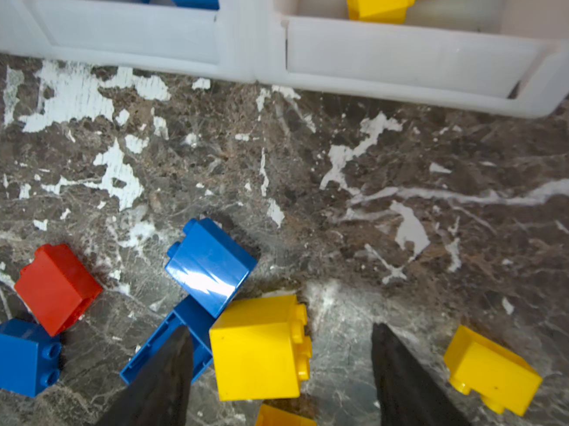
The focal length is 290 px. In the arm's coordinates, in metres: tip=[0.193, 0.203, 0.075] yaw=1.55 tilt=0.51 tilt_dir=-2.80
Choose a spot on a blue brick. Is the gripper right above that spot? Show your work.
Blue brick: pixel (210, 265)
Where the gripper would land: (301, 272)
Offset right in the image ≈ -0.045 m
Offset up in the image ≈ 0.006 m
Image right, in the arm's axes = (cos(yaw), sin(yaw)) = (cos(1.55), sin(1.55)) = (0.021, 1.000)
Image up, in the arm's axes = (-sin(yaw), cos(yaw)) = (-1.000, 0.021)
Move = offset right × image right + offset up × image up = -0.045 × (0.021, 1.000) + 0.006 × (-1.000, 0.021) = (-0.007, -0.045) m
Goal = tip + move = (0.193, 0.203) + (-0.007, -0.045) = (0.186, 0.158) m
Length of the move = √((-0.007)² + (-0.045)²) = 0.046 m
Lined up (within 0.02 m)? 0.046 ≥ 0.02, so no
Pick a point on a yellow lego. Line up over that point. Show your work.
Yellow lego: pixel (260, 343)
Where the gripper would land: (301, 272)
Offset right in the image ≈ -0.015 m
Offset up in the image ≈ -0.022 m
Image right, in the arm's axes = (cos(yaw), sin(yaw)) = (cos(1.55), sin(1.55)) = (0.021, 1.000)
Image up, in the arm's axes = (-sin(yaw), cos(yaw)) = (-1.000, 0.021)
Move = offset right × image right + offset up × image up = -0.015 × (0.021, 1.000) + (-0.022) × (-1.000, 0.021) = (0.022, -0.015) m
Goal = tip + move = (0.193, 0.203) + (0.022, -0.015) = (0.215, 0.188) m
Length of the move = √(0.022² + (-0.015)²) = 0.027 m
Lined up to begin with (within 0.02 m)? 0.027 ≥ 0.02, so no
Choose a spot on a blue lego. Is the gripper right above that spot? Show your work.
Blue lego: pixel (22, 350)
Where the gripper would land: (301, 272)
Offset right in the image ≈ -0.167 m
Offset up in the image ≈ -0.049 m
Image right, in the arm's axes = (cos(yaw), sin(yaw)) = (cos(1.55), sin(1.55)) = (0.021, 1.000)
Image up, in the arm's axes = (-sin(yaw), cos(yaw)) = (-1.000, 0.021)
Move = offset right × image right + offset up × image up = -0.167 × (0.021, 1.000) + (-0.049) × (-1.000, 0.021) = (0.045, -0.168) m
Goal = tip + move = (0.193, 0.203) + (0.045, -0.168) = (0.238, 0.035) m
Length of the move = √(0.045² + (-0.168)²) = 0.174 m
Lined up (within 0.02 m)? 0.174 ≥ 0.02, so no
